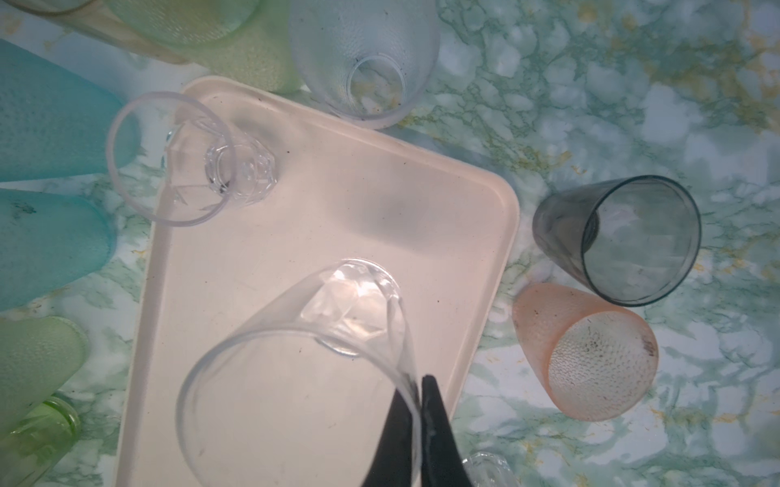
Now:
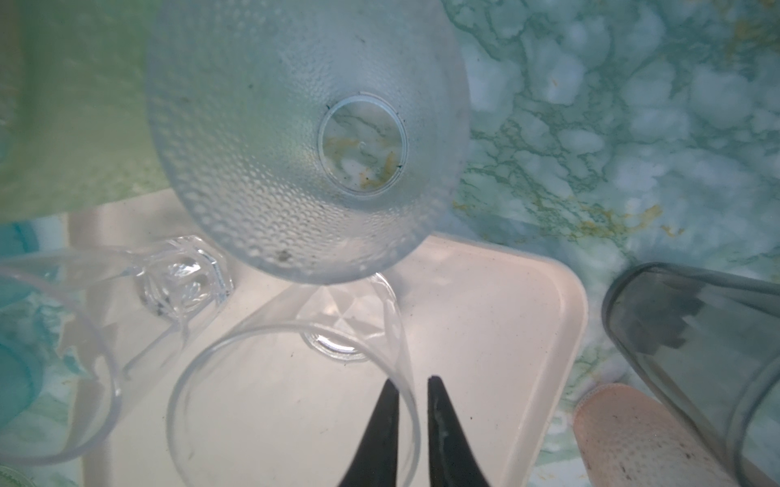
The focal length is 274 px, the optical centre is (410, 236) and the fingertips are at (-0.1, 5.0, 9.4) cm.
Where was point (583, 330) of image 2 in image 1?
[515, 232]
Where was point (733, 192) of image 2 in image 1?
[616, 147]
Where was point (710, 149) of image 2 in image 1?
[600, 117]
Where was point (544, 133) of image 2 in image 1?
[495, 94]
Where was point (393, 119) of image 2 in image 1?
[398, 73]
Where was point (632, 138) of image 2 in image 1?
[551, 104]
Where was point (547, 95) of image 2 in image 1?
[497, 70]
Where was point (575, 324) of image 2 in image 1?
[511, 228]
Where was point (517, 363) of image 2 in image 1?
[472, 259]
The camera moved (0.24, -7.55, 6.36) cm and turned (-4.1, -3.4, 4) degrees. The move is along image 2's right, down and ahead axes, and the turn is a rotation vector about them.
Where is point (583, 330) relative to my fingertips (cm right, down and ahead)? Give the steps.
Same point in image 1: (515, 232)
Lens distortion: small
With the camera's turn undone = (515, 232) rotated by (4.1, 3.4, -4) degrees = (533, 204)
Disparity in y = 204 - 330 = -126 px
Pixels from centre = 204 - 236 = -32 px
Depth = (focal length * move down - pixels from centre * move ahead) / disparity = (274 * (-7.55) - (-32) * 6.36) / (-126) = (-2068.7 - (-203.52)) / (-126) = -1865.18 / (-126) = 14.8 cm
Right of the camera: about 9.2 cm
Down from the camera: about 4.8 cm
Offset = (right, down, depth) - fingertips = (9.2, 4.8, 14.8) - (-0.1, 5.0, 9.4) = (9.3, -0.2, 5.4) cm
Between the fingers? no
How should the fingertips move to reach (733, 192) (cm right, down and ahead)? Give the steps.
Same point in image 1: (616, 147)
Lens distortion: small
With the camera's turn undone = (616, 147) rotated by (4.1, 3.4, -4) degrees = (641, 104)
Disparity in x = 641 - 733 = -92 px
Pixels from centre = 641 - 410 = 231 px
Depth = (focal length * move right - pixels from centre * move ahead) / disparity = (274 * 0.24 - 231 * 6.36) / (-92) = (65.76 - 1469.16) / (-92) = -1403.4 / (-92) = 15.3 cm
Right of the camera: about 18.1 cm
Down from the camera: about -2.3 cm
Offset = (right, down, depth) - fingertips = (18.1, -2.3, 15.3) - (-0.1, 5.0, 9.4) = (18.2, -7.3, 5.9) cm
Between the fingers? no
